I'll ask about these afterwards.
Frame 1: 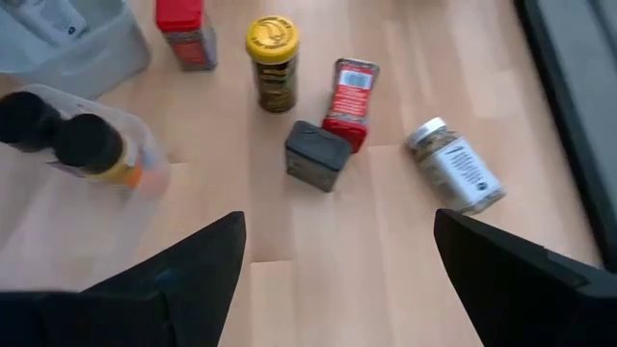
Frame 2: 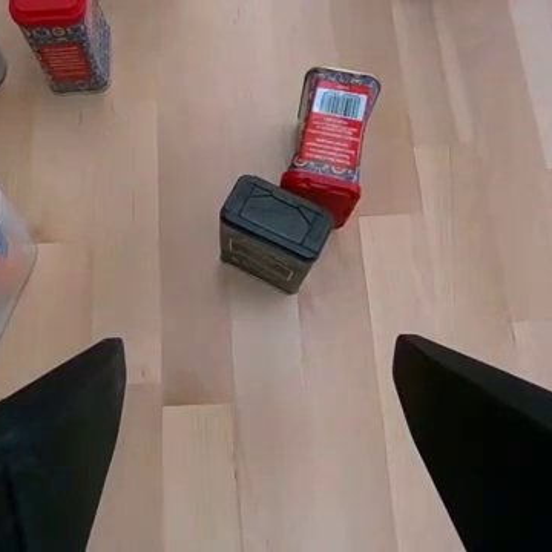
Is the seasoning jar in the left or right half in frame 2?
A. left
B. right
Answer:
A.
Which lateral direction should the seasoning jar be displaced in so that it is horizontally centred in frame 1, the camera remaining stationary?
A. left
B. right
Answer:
A.
